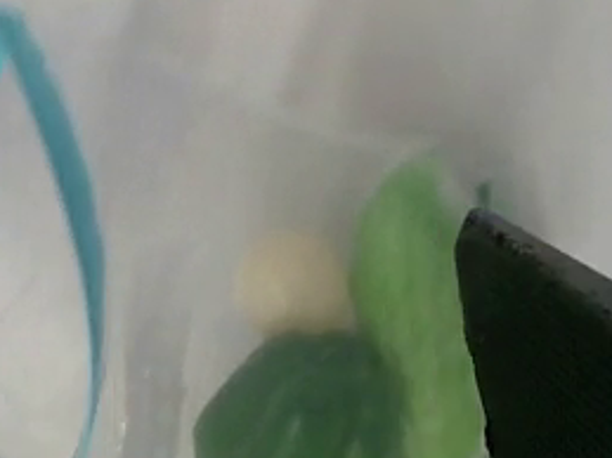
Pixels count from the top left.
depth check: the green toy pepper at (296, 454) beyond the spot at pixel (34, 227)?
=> No
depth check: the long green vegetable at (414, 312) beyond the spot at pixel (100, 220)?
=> No
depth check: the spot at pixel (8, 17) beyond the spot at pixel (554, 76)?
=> Yes
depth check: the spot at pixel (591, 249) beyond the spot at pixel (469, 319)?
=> Yes
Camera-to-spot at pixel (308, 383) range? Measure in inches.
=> 14.7
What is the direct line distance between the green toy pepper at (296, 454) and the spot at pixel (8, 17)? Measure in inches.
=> 11.6
